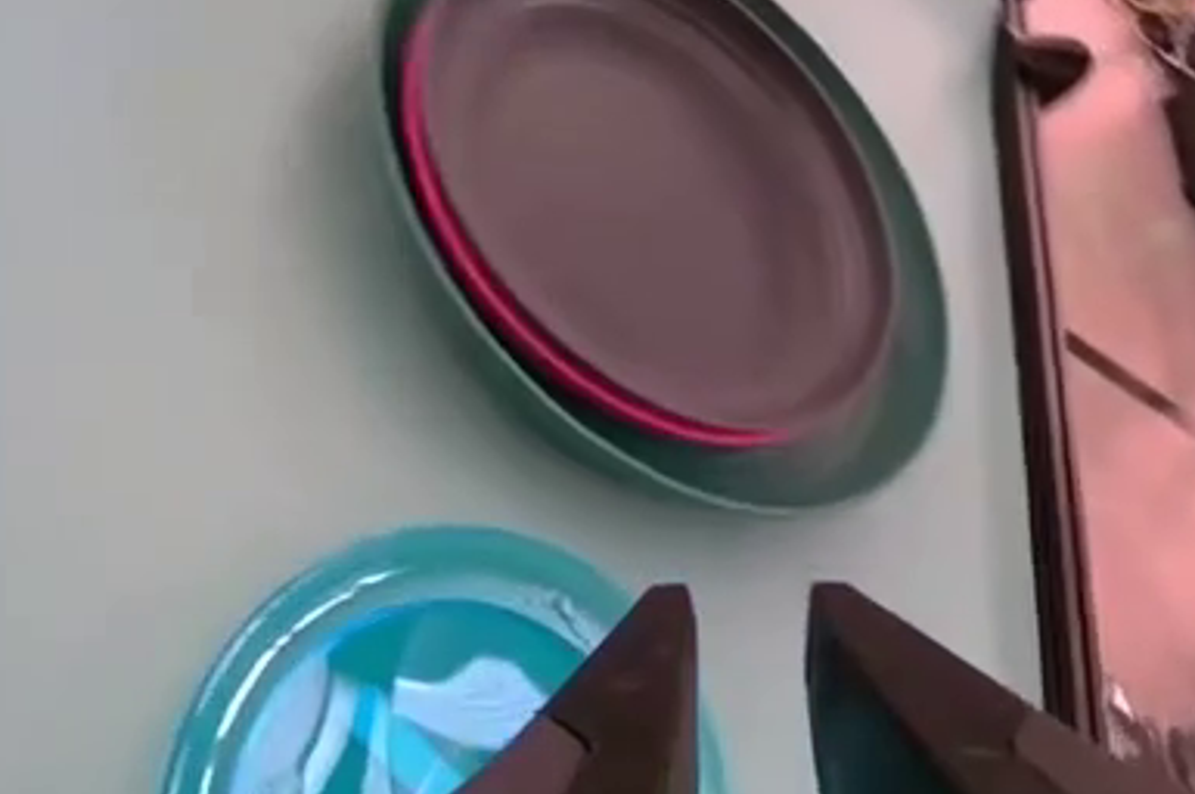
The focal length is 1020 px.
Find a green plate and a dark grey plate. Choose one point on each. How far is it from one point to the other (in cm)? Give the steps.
Green plate: at (820, 472), depth: about 35.6 cm
Dark grey plate: at (656, 184), depth: about 37.3 cm
Difference in the image plane: about 12.1 cm
Depth difference = 37.3 - 35.6 = 1.7 cm
Distance = sqrt(difference in the image plane^2 + depth difference^2) = sqrt(12.1^2 + 1.7^2) = 12.2 cm
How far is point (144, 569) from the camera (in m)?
0.25
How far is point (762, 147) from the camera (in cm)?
40.2
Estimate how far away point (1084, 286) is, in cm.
265.9
